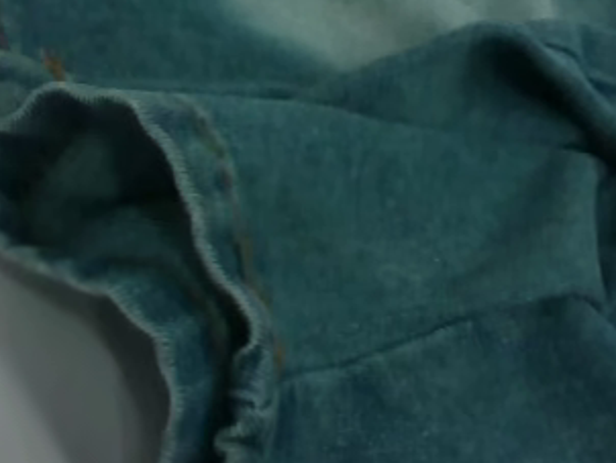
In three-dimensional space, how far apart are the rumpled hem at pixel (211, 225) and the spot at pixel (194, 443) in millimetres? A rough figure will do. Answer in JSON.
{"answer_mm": 41}

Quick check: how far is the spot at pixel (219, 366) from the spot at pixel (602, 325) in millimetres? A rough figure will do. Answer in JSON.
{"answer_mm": 108}

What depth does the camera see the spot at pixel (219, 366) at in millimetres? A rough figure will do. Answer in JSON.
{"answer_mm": 222}

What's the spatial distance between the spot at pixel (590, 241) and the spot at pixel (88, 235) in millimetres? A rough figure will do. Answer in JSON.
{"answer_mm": 130}

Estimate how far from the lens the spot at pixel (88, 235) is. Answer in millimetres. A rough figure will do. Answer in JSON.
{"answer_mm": 236}

